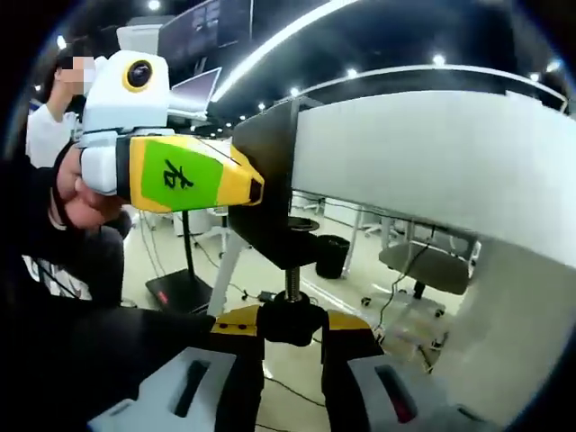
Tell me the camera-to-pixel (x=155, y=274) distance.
Approximately 1.051 meters
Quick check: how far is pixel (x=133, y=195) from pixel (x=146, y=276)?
Approximately 1.439 meters
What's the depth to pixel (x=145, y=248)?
Approximately 1.353 meters
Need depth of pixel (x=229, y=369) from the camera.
Approximately 0.047 meters
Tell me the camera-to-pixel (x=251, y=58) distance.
Approximately 2.190 meters
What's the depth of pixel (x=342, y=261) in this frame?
Approximately 1.425 meters
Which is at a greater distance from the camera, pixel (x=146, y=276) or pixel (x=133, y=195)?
Pixel (x=146, y=276)
